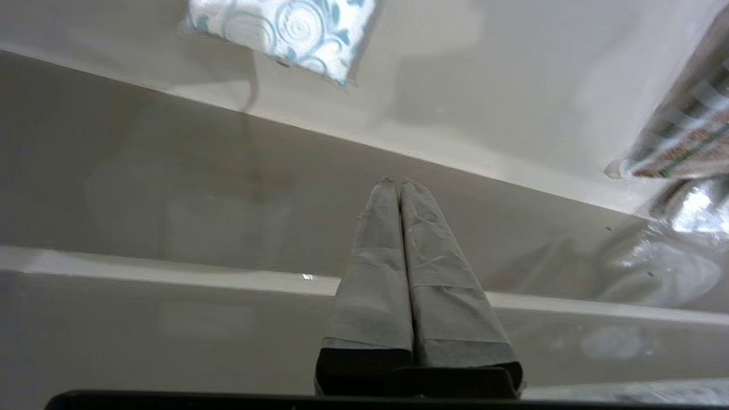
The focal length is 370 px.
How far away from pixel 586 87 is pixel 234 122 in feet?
1.086

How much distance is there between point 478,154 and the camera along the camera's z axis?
0.381 meters

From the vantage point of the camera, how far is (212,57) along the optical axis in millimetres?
268

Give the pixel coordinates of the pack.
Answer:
[285,34]

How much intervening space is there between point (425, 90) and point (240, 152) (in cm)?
16.5

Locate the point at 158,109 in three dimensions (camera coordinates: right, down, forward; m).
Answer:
(-0.152, -0.074, 0.268)

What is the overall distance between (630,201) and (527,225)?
0.213 m

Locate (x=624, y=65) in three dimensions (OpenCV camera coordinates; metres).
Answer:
(0.250, -0.141, 0.355)

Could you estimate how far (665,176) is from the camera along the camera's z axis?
445mm

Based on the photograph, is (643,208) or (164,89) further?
(643,208)

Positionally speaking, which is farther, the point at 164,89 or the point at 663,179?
the point at 663,179

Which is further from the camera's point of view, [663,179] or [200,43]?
[663,179]

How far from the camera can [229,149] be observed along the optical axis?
276mm

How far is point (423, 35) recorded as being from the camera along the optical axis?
292 millimetres

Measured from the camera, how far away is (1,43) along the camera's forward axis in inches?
9.39

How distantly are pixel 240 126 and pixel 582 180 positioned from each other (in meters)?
0.389

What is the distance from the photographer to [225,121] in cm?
28.8

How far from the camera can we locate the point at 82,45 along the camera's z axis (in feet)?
0.810
